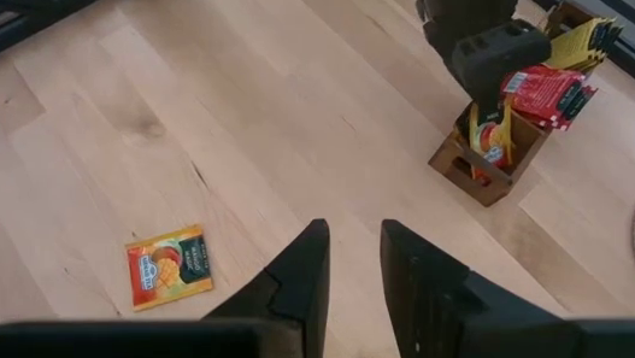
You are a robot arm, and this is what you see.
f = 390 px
(1) Compare the depth of the spot at pixel 309,238 and the spot at pixel 518,103; which is closer to the camera?
Solution: the spot at pixel 309,238
(2) Quick one: depth of the spot at pixel 307,106 (cm)?
Solution: 45.3 centimetres
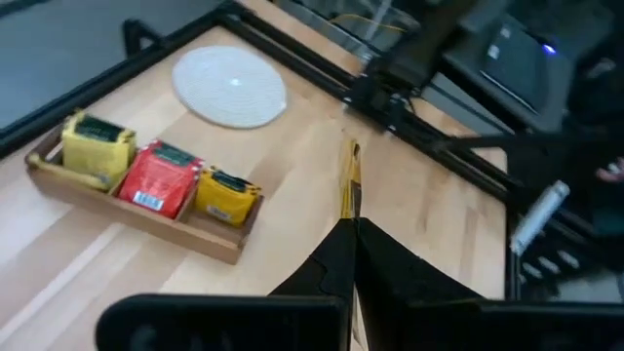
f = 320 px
(3) Compare the depth of the spot at pixel 73,66 and the spot at pixel 388,91; which is closer to the camera?
Solution: the spot at pixel 388,91
(4) Quick one: depth of the spot at pixel 156,78 (cm)?
Solution: 50.8 centimetres
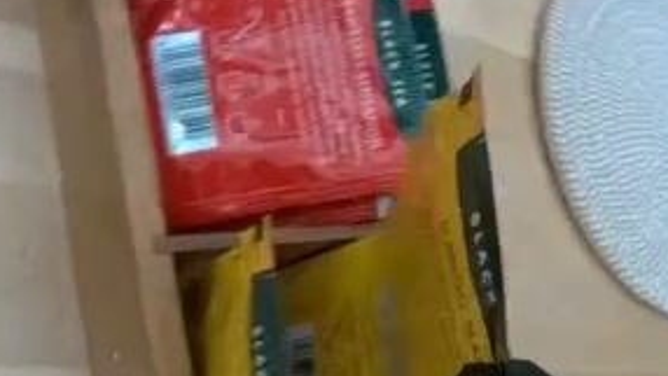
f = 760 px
(5) Compare the depth of the spot at pixel 288,96 and the spot at pixel 451,195; which is closer to the camera?
Solution: the spot at pixel 451,195
(6) Quick one: depth of the spot at pixel 211,295 (cm)?
Solution: 17.3 centimetres
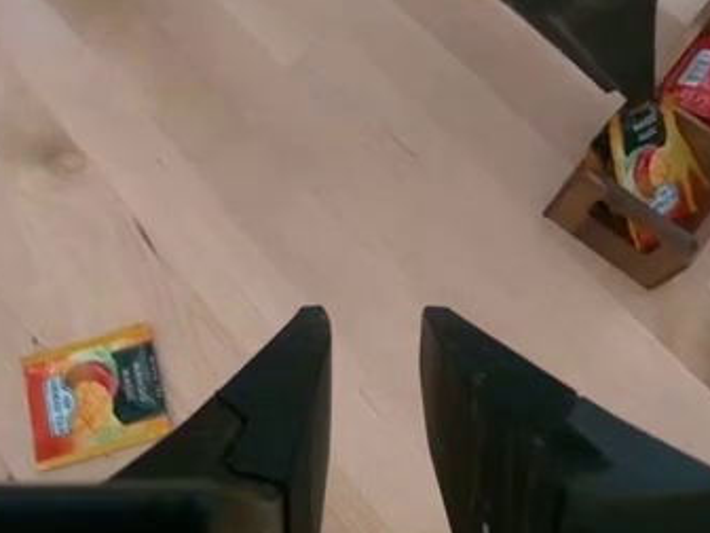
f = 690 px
(7) Compare the depth of the spot at pixel 637,53 and the spot at pixel 81,39; which is closer to the camera?
Solution: the spot at pixel 637,53
(8) Quick one: depth of the spot at pixel 263,28 (cm)?
Solution: 47.2 centimetres
